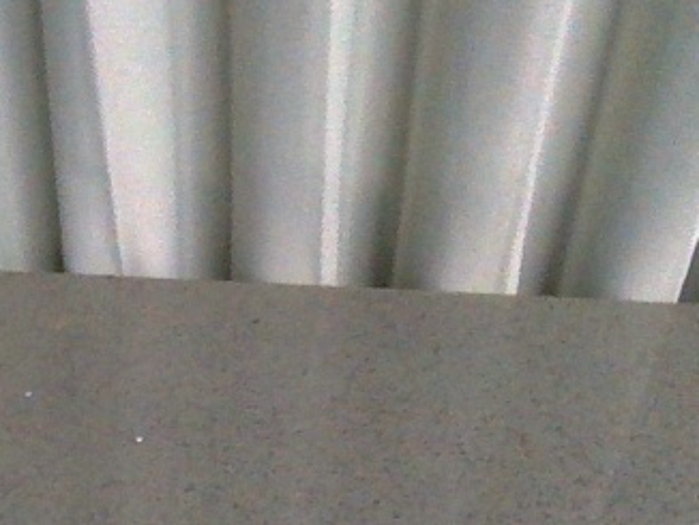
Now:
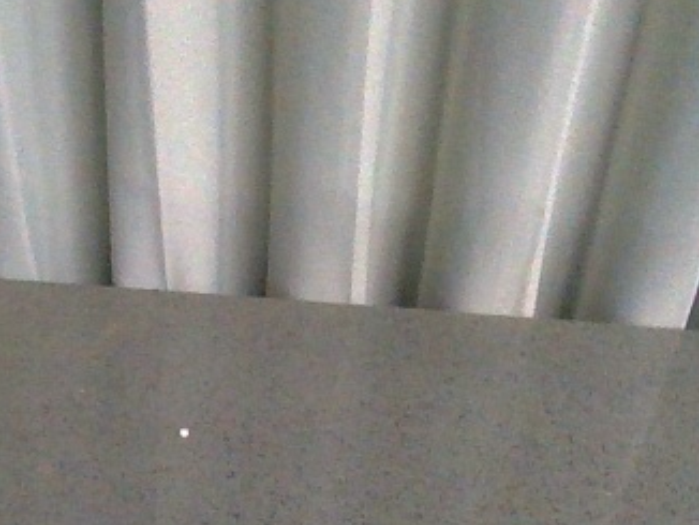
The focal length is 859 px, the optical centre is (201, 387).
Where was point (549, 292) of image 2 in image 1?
[533, 268]
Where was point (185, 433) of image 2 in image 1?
[140, 440]
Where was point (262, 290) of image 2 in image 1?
[225, 273]
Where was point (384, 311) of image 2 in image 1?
[357, 293]
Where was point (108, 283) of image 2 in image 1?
[58, 270]
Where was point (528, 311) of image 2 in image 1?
[511, 289]
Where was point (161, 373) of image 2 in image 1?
[116, 371]
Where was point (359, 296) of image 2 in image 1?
[329, 277]
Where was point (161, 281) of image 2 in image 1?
[116, 266]
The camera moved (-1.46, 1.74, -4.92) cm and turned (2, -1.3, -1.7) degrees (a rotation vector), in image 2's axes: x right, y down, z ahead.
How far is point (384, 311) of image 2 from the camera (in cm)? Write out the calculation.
Match in image 1: (357, 293)
Lens distortion: small
With the camera's turn undone = (357, 293) rotated by (-2, 1.3, 1.7) degrees = (379, 328)
Parallax in y = 328 - 311 = 17 px
Pixels from centre = 328 - 387 = -59 px
Depth = (focal length * move down - pixels from centre * move ahead) / parallax = (859 * 1.74 - (-59) * (-4.92)) / 17 = (1494.66 - 290.28) / 17 = 1204.38 / 17 = 70.8 cm
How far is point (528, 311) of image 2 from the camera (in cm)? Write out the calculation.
Match in image 1: (511, 289)
Lens distortion: small
With the camera's turn undone = (511, 289) rotated by (-2, 1.3, 1.7) degrees = (535, 328)
Parallax in y = 328 - 311 = 17 px
Pixels from centre = 328 - 387 = -59 px
Depth = (focal length * move down - pixels from centre * move ahead) / parallax = (859 * 1.74 - (-59) * (-4.92)) / 17 = (1494.66 - 290.28) / 17 = 1204.38 / 17 = 70.8 cm
